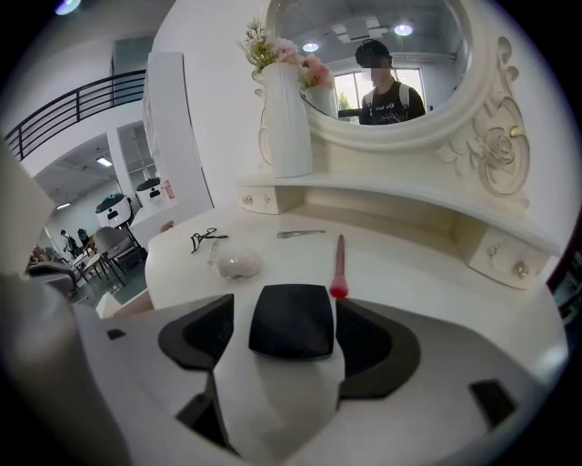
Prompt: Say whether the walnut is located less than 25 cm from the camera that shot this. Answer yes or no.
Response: Not found

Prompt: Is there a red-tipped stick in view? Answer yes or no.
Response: Yes

